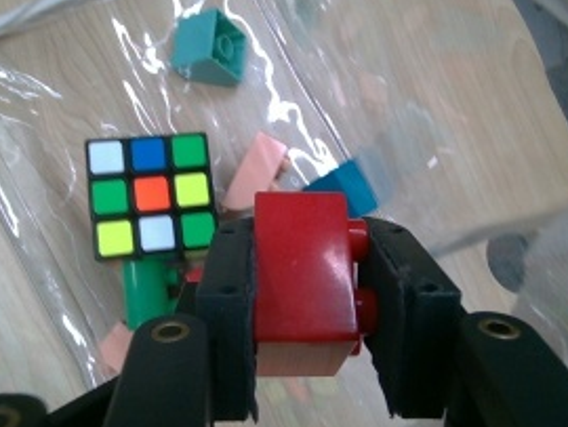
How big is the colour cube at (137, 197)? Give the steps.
Actual size: about 5.3 cm
Opposite edges: (91, 201), (211, 192)
Apparent size = sqrt((211 - 91)^2 + (201 - 192)^2) = 120 px
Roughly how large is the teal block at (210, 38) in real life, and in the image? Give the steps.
Actual size: about 4.1 cm
Opposite edges: (205, 83), (214, 10)
Apparent size = sqrt((214 - 205)^2 + (83 - 10)^2) = 74 px
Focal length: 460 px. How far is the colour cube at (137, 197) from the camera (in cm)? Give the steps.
Depth = focal length * actual size / apparent size = 460 * 5.3 / 120 = 20.3 cm
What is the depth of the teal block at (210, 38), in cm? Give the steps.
Depth = focal length * actual size / apparent size = 460 * 4.1 / 74 = 25.5 cm
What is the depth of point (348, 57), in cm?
30.3
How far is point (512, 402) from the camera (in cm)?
5.3
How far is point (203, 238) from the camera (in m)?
0.208
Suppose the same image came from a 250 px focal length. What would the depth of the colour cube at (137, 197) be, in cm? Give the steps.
Depth = focal length * actual size / apparent size = 250 * 5.3 / 120 = 11.0 cm
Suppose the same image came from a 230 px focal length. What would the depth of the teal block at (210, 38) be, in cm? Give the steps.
Depth = focal length * actual size / apparent size = 230 * 4.1 / 74 = 12.7 cm
